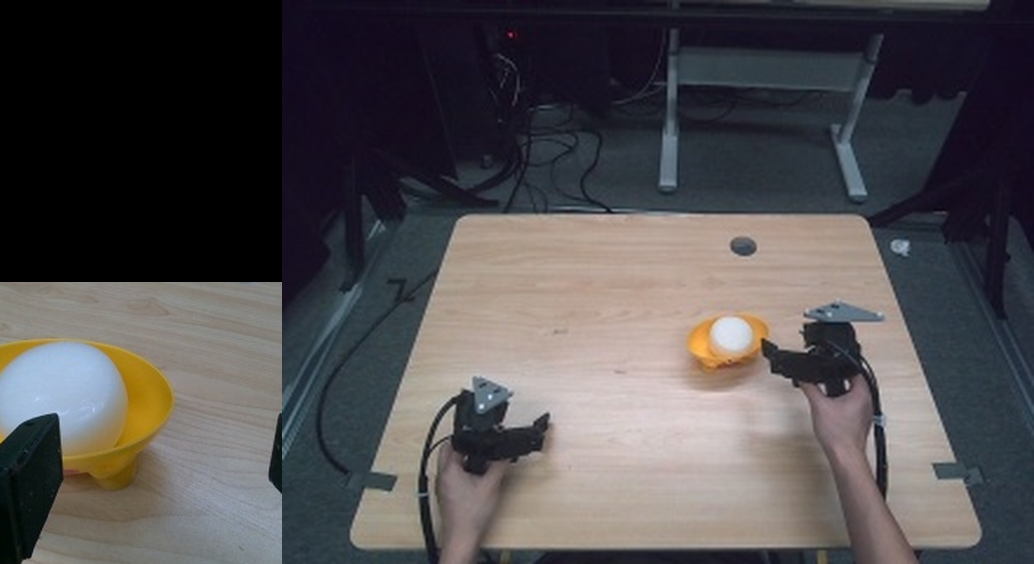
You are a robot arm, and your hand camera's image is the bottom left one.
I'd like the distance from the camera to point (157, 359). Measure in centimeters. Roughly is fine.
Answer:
24
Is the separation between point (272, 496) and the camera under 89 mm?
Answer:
no
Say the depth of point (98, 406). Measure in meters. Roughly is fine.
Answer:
0.15
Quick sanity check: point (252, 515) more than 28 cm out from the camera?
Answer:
no
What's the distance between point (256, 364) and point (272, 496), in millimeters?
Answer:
104
